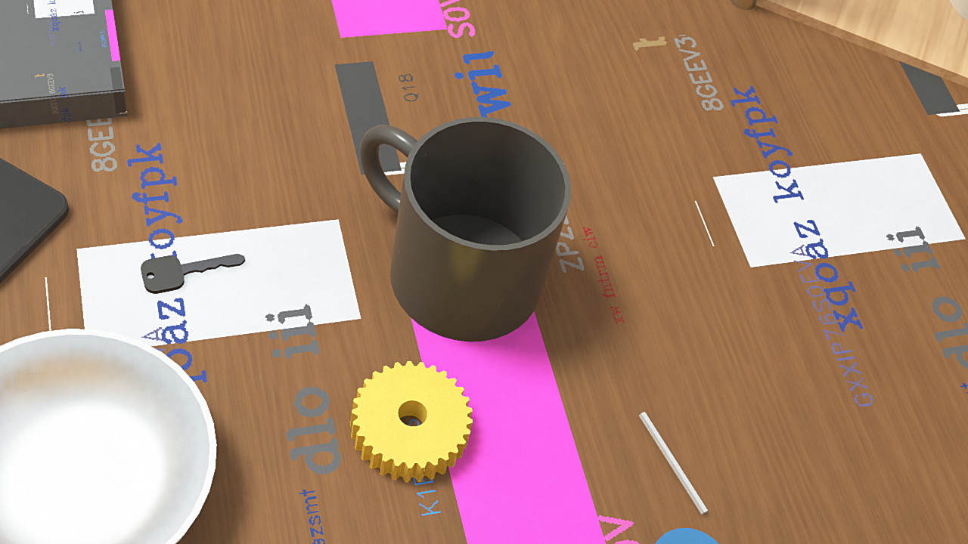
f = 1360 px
### Distance of the spot at [35, 429] from the lens (inches)? Digits only.
25.4

### So is the key at [175, 272] further from the camera than 50 inches, would you say?
No

### If you measured straight from the key at [175, 272] to the mug at [476, 204] with a ruler, what would you get (inches)? Digits only.
6.5

